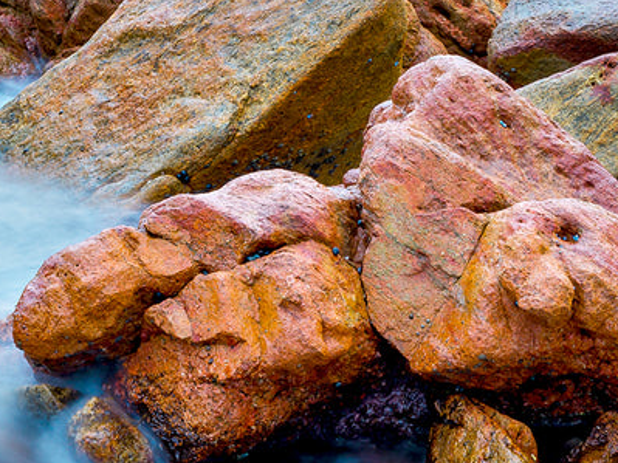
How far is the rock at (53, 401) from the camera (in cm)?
490.2
